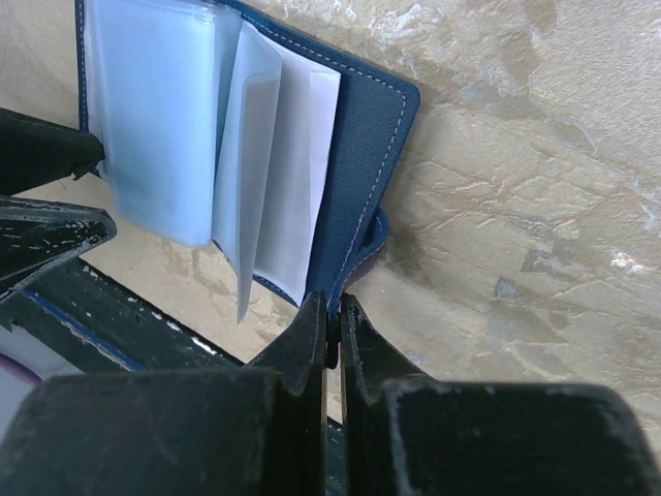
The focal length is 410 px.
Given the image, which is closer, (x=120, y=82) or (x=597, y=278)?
(x=597, y=278)

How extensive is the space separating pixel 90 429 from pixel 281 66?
5.07 inches

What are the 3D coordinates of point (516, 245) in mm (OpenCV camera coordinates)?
(62, -3, 141)

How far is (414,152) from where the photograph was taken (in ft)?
0.47

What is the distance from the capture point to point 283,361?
8.4 centimetres

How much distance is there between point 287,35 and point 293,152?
3.9 centimetres

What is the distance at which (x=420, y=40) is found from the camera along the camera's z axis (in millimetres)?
126

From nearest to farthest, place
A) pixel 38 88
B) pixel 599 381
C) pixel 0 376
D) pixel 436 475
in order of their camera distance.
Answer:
1. pixel 436 475
2. pixel 599 381
3. pixel 38 88
4. pixel 0 376

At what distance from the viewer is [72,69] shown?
0.20 metres

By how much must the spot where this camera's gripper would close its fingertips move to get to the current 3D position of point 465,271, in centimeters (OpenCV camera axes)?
(4.9, -1.2, 0.4)

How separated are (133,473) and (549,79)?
134mm

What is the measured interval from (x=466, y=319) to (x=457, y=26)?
10.5 cm

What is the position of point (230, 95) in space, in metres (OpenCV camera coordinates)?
(-0.039, -0.057, 0.145)

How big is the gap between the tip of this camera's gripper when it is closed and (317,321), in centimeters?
3.9

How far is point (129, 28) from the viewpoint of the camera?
147mm

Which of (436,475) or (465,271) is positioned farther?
(465,271)

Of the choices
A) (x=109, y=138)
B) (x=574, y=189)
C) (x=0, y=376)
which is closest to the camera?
(x=574, y=189)

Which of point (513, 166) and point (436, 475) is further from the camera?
point (513, 166)

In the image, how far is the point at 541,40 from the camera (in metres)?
0.11

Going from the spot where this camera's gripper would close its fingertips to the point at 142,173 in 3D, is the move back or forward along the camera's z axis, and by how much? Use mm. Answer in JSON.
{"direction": "forward", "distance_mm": 25}

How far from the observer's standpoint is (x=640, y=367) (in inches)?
5.55

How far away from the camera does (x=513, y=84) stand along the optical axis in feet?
0.40

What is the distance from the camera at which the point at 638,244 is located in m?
0.12

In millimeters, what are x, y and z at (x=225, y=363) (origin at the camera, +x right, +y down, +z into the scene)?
(-67, 65, 241)

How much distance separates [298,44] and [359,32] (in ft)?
0.07

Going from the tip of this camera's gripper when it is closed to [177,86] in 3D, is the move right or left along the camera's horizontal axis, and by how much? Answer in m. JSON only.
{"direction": "left", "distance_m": 0.058}

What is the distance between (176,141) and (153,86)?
0.070ft
